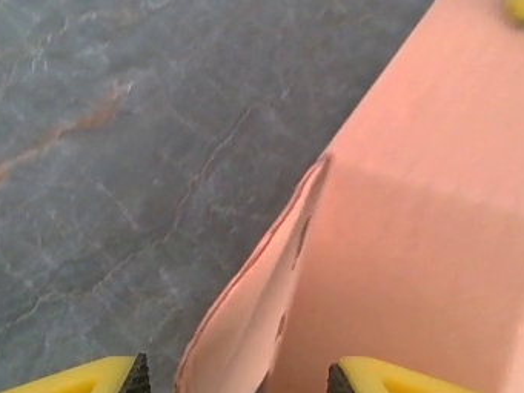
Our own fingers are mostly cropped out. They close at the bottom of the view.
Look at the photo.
1. Does the cardboard at (x=461, y=244) lie closer than 80 mm to the tips of the claw?
yes
